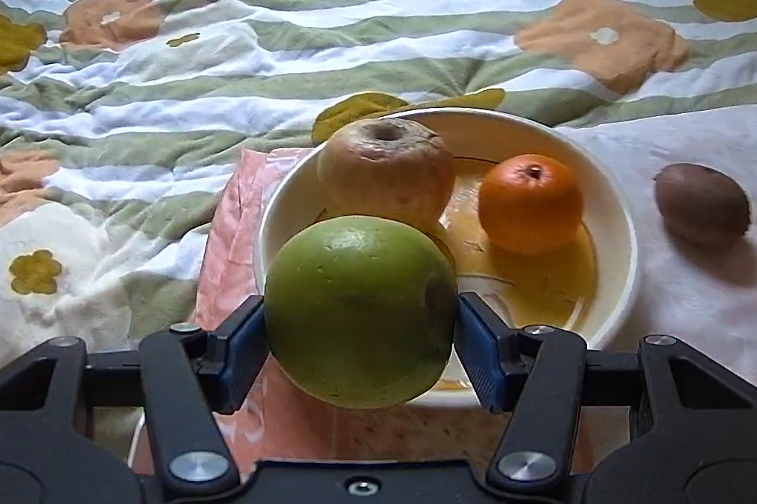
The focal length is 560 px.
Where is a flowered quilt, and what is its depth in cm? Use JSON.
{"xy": [226, 59], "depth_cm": 87.6}
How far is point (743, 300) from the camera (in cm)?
25.2
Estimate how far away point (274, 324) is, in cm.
12.6
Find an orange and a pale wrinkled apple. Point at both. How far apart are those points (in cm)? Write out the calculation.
Orange: pixel (530, 204), depth ~ 26.9 cm
Pale wrinkled apple: pixel (387, 170), depth ~ 26.9 cm
Offset across the image ~ 7.4 cm
Depth offset = 26.9 - 26.9 = 0.0 cm
Distance = sqrt(offset across the image**2 + depth offset**2) = sqrt(7.4**2 + 0.0**2) = 7.4 cm
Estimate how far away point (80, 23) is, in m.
1.04
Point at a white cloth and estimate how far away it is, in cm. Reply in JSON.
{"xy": [748, 319], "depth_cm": 24.3}
